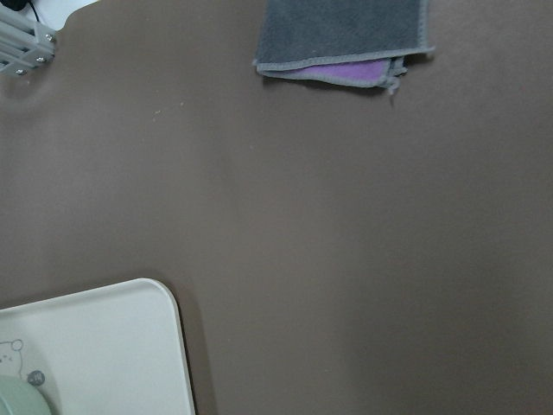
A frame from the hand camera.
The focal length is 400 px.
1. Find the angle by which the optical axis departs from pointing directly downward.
23 deg
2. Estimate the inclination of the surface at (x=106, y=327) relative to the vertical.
90 deg
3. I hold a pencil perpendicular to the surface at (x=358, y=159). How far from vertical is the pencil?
0 deg
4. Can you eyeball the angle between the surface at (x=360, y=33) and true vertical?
88 deg
